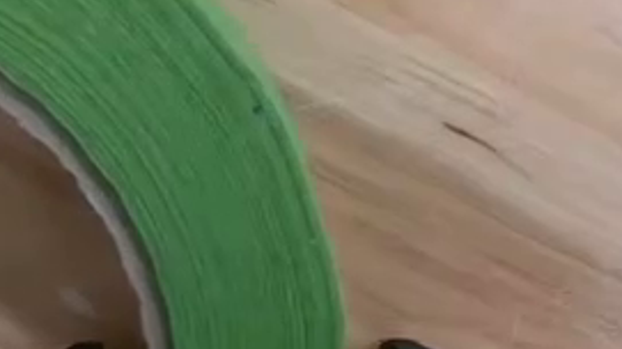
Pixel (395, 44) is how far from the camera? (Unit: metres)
0.104 m.

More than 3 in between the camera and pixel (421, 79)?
Yes.

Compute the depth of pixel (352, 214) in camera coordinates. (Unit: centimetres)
11.1 cm.

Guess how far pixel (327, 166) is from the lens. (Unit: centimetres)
10.8 cm.

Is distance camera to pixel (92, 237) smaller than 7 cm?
No.

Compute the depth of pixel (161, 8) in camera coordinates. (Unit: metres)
0.081 m.

